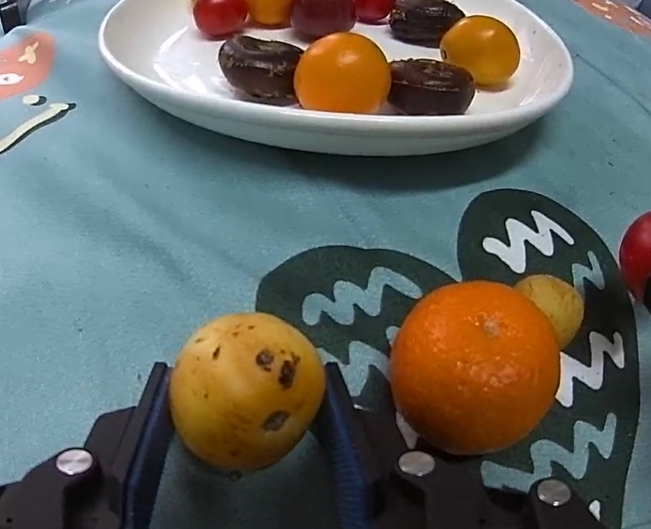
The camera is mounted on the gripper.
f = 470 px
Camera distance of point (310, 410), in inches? 4.1 inches
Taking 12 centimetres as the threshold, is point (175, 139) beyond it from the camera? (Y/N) Y
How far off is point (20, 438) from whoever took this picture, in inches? 4.2 inches
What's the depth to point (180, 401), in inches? 3.9 inches
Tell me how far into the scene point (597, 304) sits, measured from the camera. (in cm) 15.7 centimetres
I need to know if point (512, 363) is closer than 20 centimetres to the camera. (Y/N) Y
